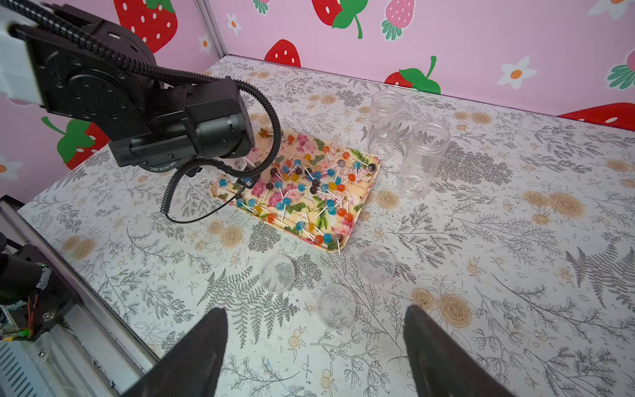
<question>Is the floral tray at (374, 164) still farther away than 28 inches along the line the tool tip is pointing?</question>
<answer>no</answer>
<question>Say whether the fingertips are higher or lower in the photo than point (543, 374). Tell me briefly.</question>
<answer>In the photo, the fingertips appear higher than point (543, 374).</answer>
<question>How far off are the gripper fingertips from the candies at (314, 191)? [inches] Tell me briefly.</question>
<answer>Something like 13.1 inches.</answer>
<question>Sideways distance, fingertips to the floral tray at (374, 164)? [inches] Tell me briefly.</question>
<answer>Best guess: 4.6 inches to the right.</answer>
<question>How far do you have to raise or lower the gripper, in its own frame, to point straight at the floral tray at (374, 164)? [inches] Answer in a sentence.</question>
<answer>It's 2.3 inches down.</answer>
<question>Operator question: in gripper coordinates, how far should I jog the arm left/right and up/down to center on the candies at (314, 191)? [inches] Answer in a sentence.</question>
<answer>It's 0.1 inches to the left and 3.7 inches down in the gripper's frame.</answer>
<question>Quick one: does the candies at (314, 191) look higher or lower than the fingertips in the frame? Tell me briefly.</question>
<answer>In the frame, the candies at (314, 191) appears higher than the fingertips.</answer>
